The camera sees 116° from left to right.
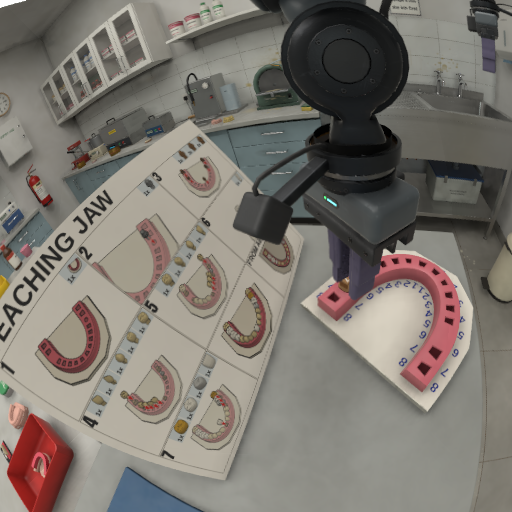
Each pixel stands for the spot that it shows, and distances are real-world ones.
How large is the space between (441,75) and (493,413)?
6.915 feet

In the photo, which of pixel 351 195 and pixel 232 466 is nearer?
pixel 351 195

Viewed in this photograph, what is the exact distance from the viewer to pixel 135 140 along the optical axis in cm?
194.6

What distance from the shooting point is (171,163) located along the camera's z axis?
1.022 feet

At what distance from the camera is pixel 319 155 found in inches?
5.76

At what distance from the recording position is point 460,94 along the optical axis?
43.64 inches

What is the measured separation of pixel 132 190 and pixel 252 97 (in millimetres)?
1955

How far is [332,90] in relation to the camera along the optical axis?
10.5 centimetres

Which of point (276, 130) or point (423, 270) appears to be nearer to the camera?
point (423, 270)

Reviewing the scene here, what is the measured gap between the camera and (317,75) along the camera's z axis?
101 millimetres

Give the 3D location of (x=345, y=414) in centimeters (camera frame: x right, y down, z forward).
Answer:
(10.8, 19.2, 25.0)

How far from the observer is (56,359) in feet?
0.517

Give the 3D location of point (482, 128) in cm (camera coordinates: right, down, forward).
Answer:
(124.6, -70.1, 85.7)

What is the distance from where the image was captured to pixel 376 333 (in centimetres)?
30.2

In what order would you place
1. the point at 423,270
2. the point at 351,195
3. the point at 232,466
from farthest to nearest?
the point at 423,270, the point at 232,466, the point at 351,195

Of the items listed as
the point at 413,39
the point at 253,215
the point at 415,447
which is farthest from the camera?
the point at 413,39

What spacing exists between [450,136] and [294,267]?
1.339m

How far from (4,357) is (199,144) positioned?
371 mm

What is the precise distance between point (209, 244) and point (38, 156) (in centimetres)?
323.0

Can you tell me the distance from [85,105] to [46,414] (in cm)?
300.9

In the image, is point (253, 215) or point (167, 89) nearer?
point (253, 215)

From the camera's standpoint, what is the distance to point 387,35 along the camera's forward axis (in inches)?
3.01

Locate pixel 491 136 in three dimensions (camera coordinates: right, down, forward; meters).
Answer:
(1.321, -0.671, 0.855)
